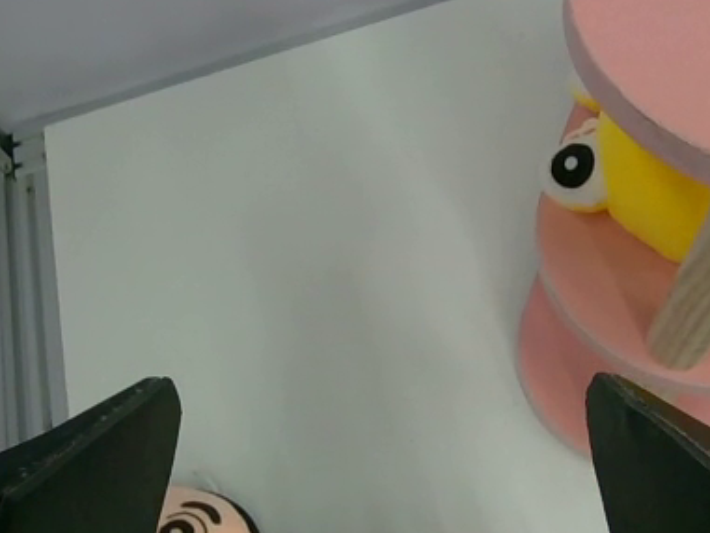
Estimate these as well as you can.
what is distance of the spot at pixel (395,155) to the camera Approximately 26.7 inches
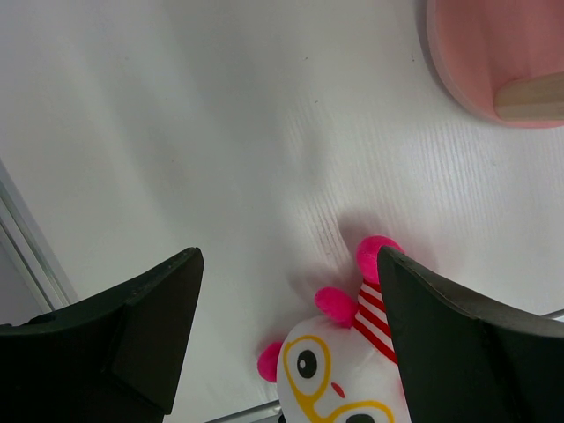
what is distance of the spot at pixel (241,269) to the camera Approximately 12.4 inches
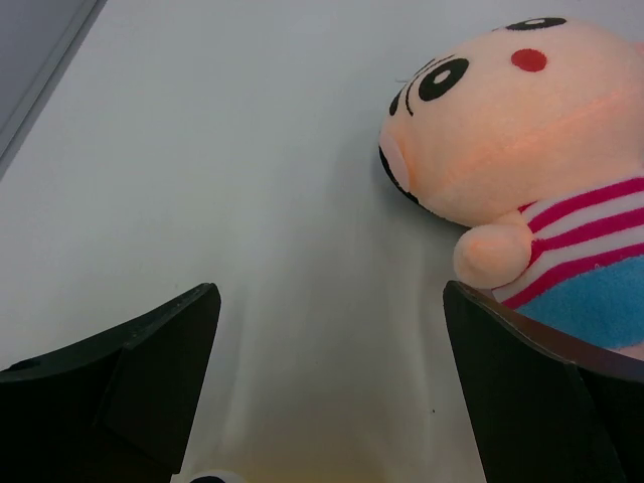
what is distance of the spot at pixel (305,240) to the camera Approximately 8.6 inches
